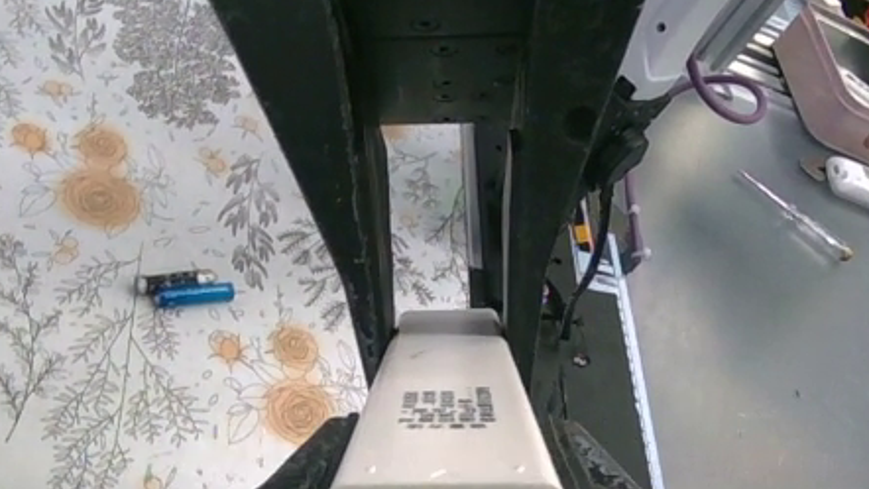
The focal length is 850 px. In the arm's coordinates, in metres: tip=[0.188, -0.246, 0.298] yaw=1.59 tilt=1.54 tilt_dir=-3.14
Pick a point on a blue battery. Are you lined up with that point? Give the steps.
Blue battery: pixel (183, 295)
Spot straight below the gripper: (461, 439)
Offset right in the image ≈ -0.057 m
Offset up in the image ≈ 0.227 m
Image right, in the arm's axes = (cos(yaw), sin(yaw)) = (cos(1.59), sin(1.59)) = (-0.019, 1.000)
Image up, in the arm's axes = (-sin(yaw), cos(yaw)) = (-1.000, -0.019)
Move = offset right * image right + offset up * image up = -0.057 * (-0.019, 1.000) + 0.227 * (-1.000, -0.019) = (-0.226, -0.061) m
New position = tip + move = (0.188, -0.246) + (-0.226, -0.061) = (-0.038, -0.307) m
Length of the move = sqrt((-0.226)^2 + (-0.061)^2) = 0.234 m
Lined up (within 0.02 m)? 0.234 >= 0.02, so no
